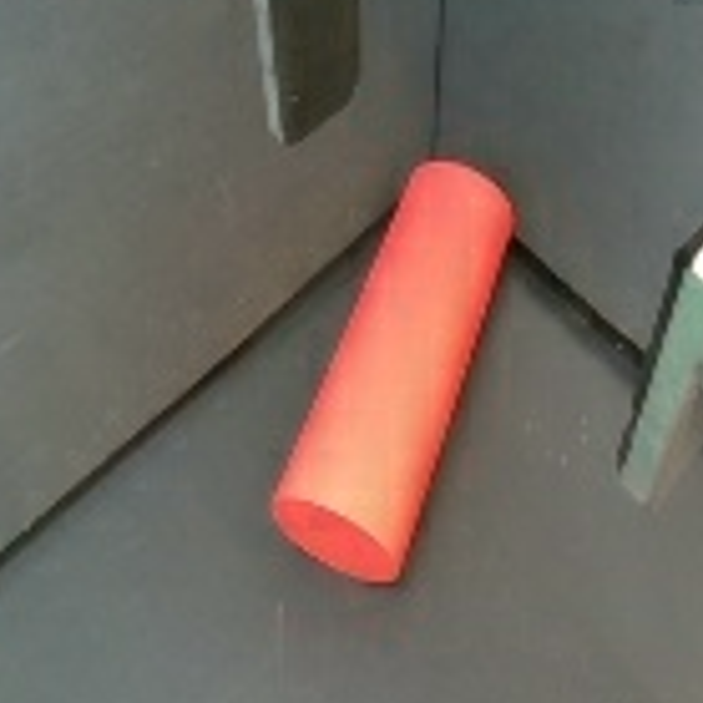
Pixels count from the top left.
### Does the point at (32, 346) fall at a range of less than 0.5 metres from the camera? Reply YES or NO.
YES

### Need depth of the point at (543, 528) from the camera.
About 31.6 centimetres from the camera.

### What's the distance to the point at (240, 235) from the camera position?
It's 36.6 centimetres away.

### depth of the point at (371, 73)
I'd say 39.6 centimetres.

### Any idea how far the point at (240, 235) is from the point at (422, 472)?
Estimated: 12.3 centimetres.

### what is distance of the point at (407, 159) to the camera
40.8 centimetres or so.

